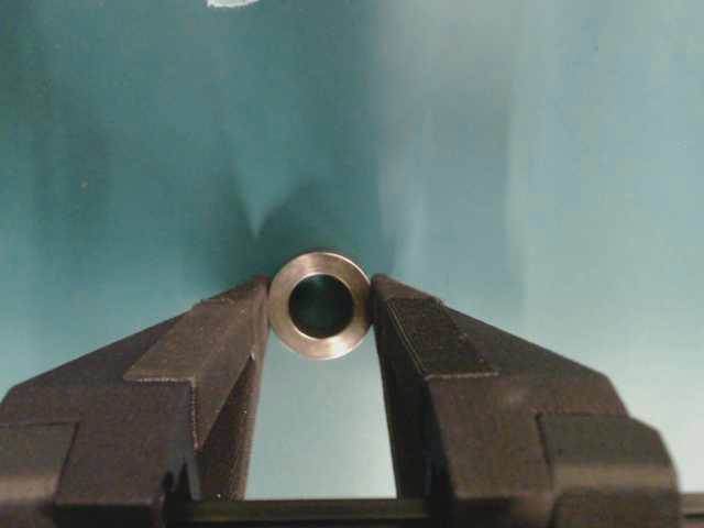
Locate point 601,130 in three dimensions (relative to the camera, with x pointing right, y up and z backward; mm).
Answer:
(59, 29, -156)

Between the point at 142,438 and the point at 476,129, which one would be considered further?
the point at 476,129

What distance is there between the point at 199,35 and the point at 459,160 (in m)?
0.062

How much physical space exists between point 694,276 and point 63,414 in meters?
0.143

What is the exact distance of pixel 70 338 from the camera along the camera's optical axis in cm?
15.5

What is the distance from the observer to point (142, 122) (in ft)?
0.492

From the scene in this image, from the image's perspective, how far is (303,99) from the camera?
0.151m

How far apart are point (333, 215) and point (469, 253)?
3.2 centimetres

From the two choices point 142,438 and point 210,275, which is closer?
point 142,438

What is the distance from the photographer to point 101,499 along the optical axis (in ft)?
0.216

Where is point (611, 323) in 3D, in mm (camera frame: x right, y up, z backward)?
(63, -15, -163)

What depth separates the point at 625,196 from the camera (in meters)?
0.159

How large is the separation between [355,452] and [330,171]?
0.066m

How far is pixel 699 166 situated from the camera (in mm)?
159

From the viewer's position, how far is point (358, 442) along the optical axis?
16.4 centimetres

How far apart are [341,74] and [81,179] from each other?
0.060 metres

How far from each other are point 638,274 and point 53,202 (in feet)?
0.435

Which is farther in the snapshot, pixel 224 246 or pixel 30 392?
pixel 224 246

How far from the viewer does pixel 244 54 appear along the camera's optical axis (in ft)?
0.488

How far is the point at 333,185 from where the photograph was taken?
0.154m

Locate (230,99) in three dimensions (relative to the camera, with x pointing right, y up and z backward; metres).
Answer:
(-0.023, 0.034, -0.150)
